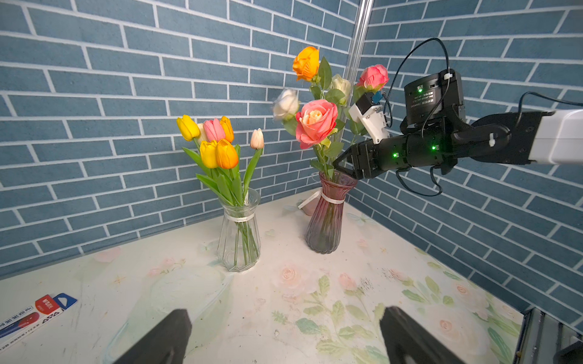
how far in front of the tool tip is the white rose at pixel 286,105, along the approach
34.7 centimetres
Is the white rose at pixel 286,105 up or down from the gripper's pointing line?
Up
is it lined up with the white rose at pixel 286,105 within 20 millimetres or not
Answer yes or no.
No
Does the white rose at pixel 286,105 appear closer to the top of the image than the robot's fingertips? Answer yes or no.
Yes
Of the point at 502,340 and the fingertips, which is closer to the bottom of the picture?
The point at 502,340
